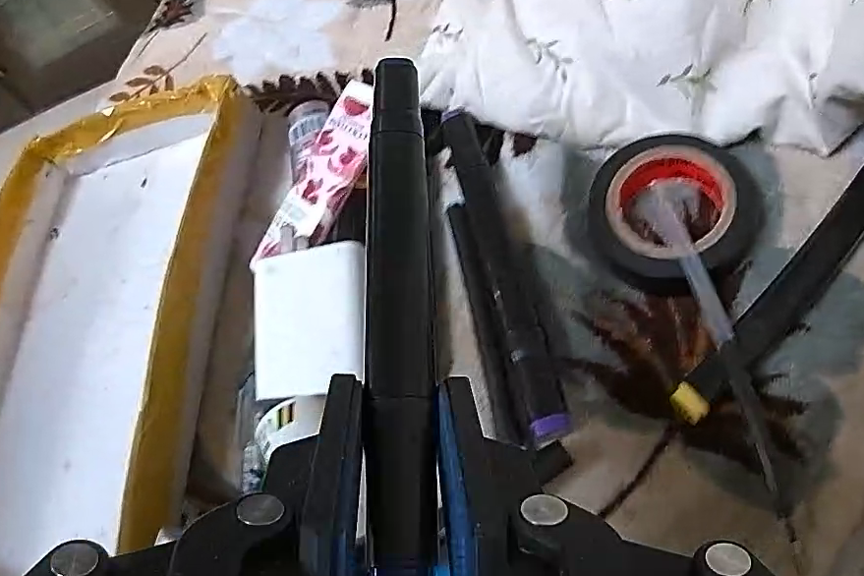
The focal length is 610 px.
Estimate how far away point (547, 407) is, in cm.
18.1
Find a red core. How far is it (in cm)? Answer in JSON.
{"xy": [675, 212], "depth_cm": 20.7}
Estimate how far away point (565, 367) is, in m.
0.20
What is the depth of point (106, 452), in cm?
26.4
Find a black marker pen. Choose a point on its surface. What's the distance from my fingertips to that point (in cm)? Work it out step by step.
Where the fingertips would meet: pixel (401, 420), depth ≈ 12.9 cm
Black marker pen: pixel (400, 299), depth ≈ 12.8 cm
Ahead = object depth − fingertip depth = 12.8 − 12.9 = -0.1 cm
Right of the fingertips ≈ 0.0 cm
Down from the fingertips ≈ -2.7 cm
Straight-line distance = √(ahead² + right² + down²) = √((-0.1)² + 0.0² + (-2.7)²) = 2.7 cm
